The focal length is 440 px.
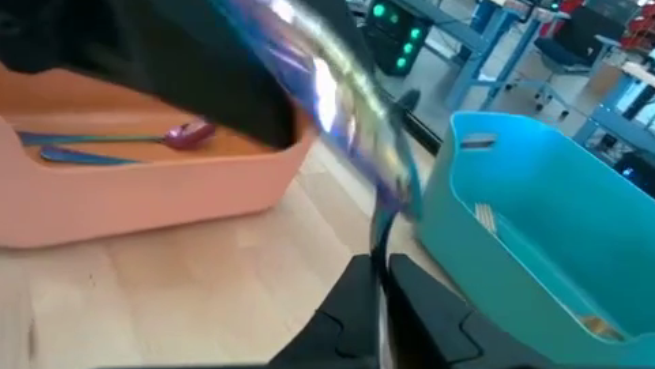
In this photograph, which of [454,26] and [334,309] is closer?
[334,309]

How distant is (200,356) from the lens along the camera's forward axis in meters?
0.265

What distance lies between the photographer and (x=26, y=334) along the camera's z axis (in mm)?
241

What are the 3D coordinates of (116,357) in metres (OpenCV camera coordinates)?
(-0.120, 0.098, 0.248)

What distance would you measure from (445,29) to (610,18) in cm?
124.4

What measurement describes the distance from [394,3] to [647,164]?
1939 millimetres

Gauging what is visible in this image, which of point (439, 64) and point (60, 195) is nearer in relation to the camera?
point (60, 195)

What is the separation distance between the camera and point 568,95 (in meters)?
3.442

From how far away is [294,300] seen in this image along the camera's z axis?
0.325 m

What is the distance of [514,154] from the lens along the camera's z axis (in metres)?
0.486

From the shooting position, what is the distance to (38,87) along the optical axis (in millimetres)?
359

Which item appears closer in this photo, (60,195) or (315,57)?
(315,57)

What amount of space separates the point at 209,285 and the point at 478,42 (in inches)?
121.14

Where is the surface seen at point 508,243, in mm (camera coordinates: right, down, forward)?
(202, 65, 487)

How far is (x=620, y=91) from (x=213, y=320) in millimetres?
3304

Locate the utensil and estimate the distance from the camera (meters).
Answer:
[281,30], 0.078 meters

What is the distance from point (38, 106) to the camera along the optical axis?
37.2 cm

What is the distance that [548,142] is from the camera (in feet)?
1.581
